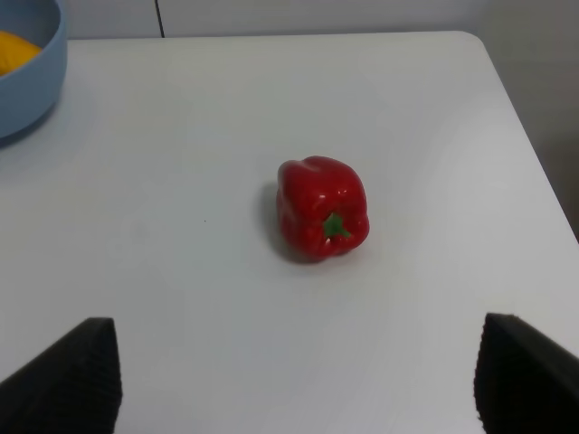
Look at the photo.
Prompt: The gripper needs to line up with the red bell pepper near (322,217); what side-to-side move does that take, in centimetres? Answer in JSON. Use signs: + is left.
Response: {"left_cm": -2.5}

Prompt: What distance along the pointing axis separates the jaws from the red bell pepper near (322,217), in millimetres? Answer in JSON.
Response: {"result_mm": 304}

